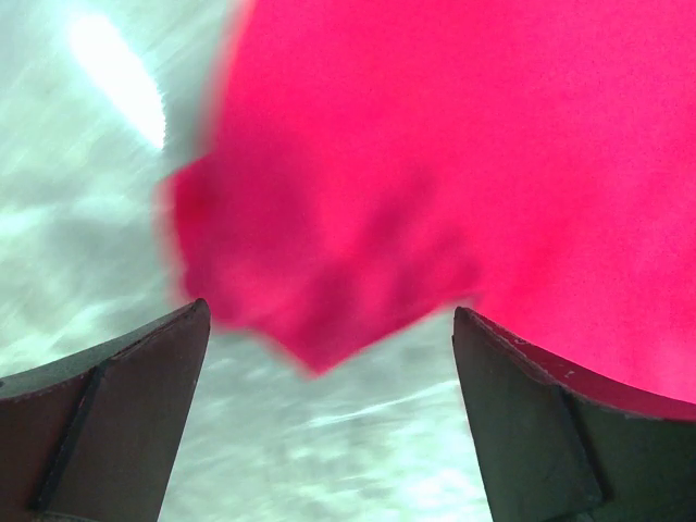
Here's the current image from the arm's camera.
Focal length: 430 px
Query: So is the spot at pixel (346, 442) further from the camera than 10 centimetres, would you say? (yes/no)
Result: yes
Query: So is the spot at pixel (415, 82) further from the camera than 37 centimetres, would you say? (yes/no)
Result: no
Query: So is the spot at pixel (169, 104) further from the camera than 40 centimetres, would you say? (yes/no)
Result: no
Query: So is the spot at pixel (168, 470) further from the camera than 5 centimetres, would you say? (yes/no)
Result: yes
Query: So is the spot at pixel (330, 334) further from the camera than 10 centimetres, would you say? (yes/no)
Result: yes
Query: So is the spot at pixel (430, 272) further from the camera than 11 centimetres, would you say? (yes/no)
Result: yes
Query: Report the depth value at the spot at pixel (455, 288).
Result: 20.8 centimetres
